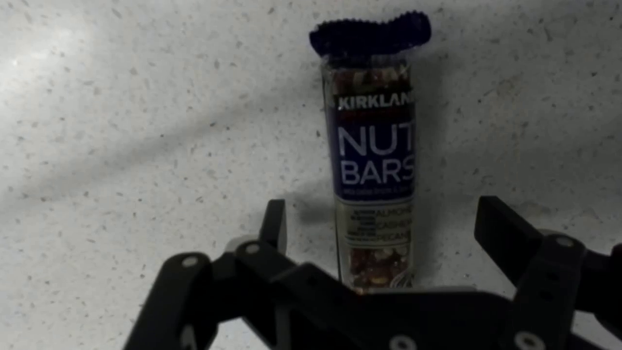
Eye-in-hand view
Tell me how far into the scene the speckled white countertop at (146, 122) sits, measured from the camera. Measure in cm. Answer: roughly 15.0 cm
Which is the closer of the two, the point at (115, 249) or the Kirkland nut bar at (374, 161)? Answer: the Kirkland nut bar at (374, 161)
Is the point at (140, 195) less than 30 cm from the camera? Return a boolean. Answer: true
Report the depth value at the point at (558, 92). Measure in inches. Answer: roughly 5.7 in
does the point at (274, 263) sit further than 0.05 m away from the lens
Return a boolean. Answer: true
